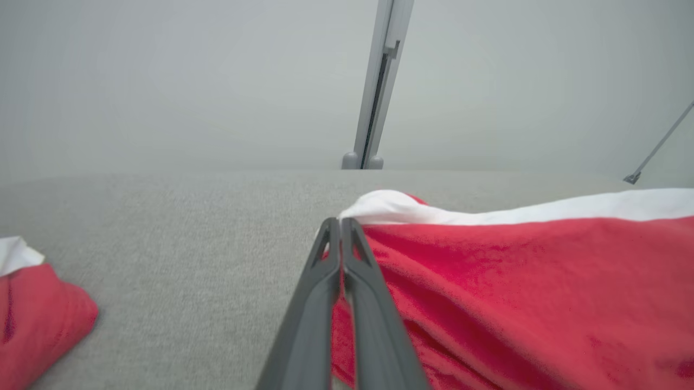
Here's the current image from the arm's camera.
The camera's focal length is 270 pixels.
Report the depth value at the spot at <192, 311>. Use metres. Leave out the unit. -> 0.179
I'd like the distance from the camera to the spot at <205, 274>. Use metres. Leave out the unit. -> 0.203
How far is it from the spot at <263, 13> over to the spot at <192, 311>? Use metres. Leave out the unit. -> 0.524
